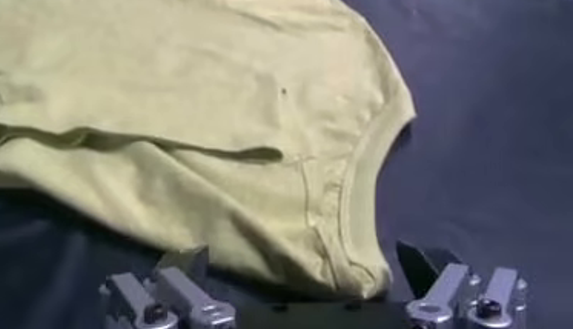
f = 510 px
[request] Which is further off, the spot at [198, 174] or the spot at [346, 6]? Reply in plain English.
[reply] As for the spot at [198, 174] and the spot at [346, 6], the farther away is the spot at [346, 6].
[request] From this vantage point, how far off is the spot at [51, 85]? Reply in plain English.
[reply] The distance between the lens and the spot at [51, 85] is 12.7 inches.
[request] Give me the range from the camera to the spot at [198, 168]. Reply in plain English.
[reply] The depth of the spot at [198, 168] is 11.1 inches.
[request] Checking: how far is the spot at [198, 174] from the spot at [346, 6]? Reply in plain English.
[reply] A straight line from the spot at [198, 174] to the spot at [346, 6] would be 9.8 inches long.
